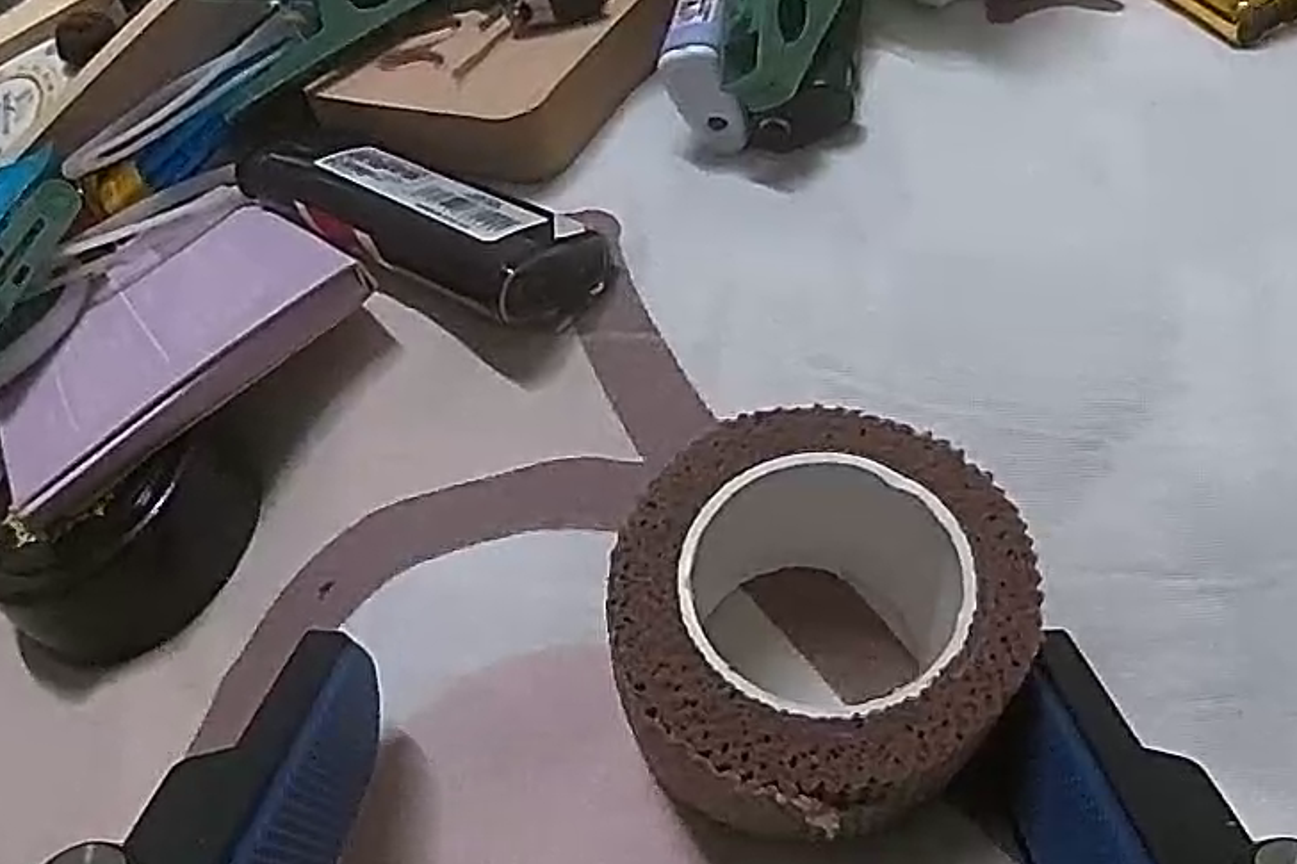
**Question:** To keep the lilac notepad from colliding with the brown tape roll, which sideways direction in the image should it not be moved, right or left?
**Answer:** right

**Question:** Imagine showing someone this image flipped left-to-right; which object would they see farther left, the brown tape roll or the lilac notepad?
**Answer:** the brown tape roll

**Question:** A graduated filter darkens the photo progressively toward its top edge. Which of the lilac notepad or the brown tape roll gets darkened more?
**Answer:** the lilac notepad

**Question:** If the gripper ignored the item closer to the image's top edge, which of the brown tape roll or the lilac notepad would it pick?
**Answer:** the brown tape roll

